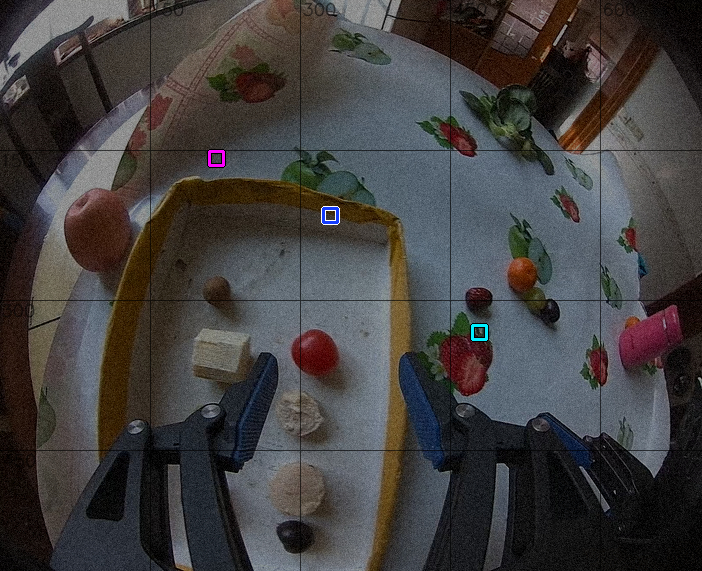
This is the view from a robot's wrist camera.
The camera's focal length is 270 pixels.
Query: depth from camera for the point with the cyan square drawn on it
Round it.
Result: roughly 9in
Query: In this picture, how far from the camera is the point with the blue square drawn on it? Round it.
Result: roughly 8in
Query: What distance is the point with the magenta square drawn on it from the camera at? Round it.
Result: roughly 9in
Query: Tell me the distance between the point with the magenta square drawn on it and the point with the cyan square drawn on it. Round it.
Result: roughly 12in
